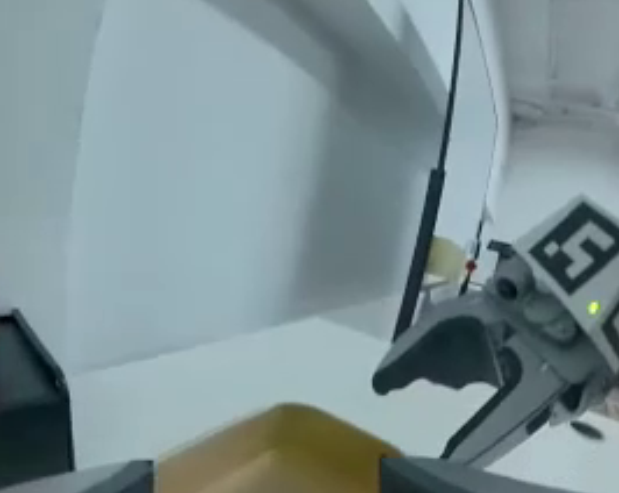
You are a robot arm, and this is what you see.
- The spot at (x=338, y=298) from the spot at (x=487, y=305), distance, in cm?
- About 100.8 cm.
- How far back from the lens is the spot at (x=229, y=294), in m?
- Looks like 0.774 m.
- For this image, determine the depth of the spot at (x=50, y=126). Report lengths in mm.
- 253 mm from the camera.
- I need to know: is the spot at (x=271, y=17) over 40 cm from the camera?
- yes
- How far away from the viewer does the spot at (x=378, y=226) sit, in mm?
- Its depth is about 1414 mm.
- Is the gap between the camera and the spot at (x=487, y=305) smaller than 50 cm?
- yes
